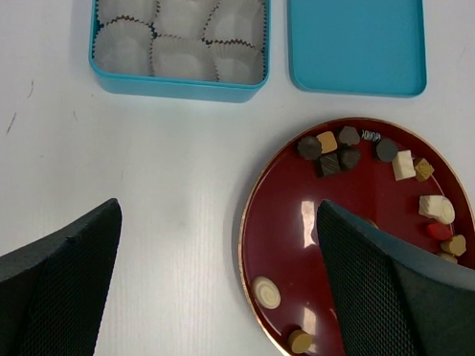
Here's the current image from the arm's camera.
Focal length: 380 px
In the photo, the teal box at column 128, row 84 appears, relative to the red plate at column 278, row 240, more to the left.
Considering only the image's vertical axis, the way the red plate at column 278, row 240 lies from the teal box at column 128, row 84 is down.
